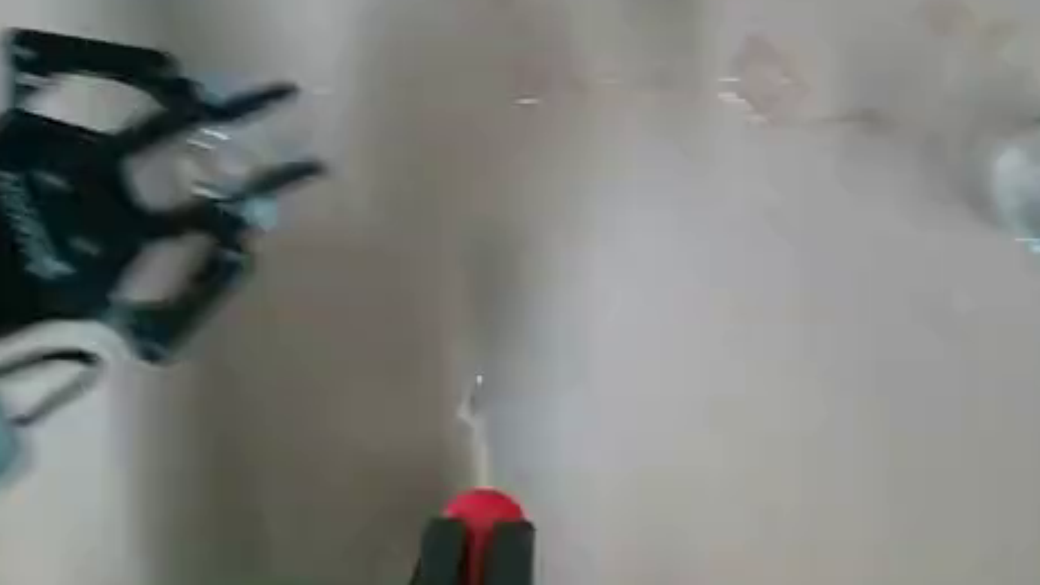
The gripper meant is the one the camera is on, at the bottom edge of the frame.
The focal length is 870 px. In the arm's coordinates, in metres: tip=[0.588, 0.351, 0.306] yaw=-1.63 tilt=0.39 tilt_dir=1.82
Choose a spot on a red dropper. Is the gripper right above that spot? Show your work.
Red dropper: at (478, 511)
Spot straight below the gripper: (737, 233)
Gap right in the picture ≈ -0.001 m
Gap up in the picture ≈ 0.009 m (measured parallel to the ground, though from here the point appears below the landing spot)
Picture right, in the arm's axes = (cos(yaw), sin(yaw)) = (cos(-1.63), sin(-1.63)) = (-0.059, -0.998)
Picture up, in the arm's axes = (-sin(yaw), cos(yaw)) = (0.998, -0.059)
Move = gap right × picture right + gap up × picture up = -0.001 × (-0.059, -0.998) + 0.009 × (0.998, -0.059) = (0.009, 0.000) m
New position = tip + move = (0.588, 0.351) + (0.009, 0.000) = (0.597, 0.351) m
Length of the move = √(0.009² + 0.000²) = 0.009 m
Lined up (within 0.02 m)? 0.009 < 0.02, so yes
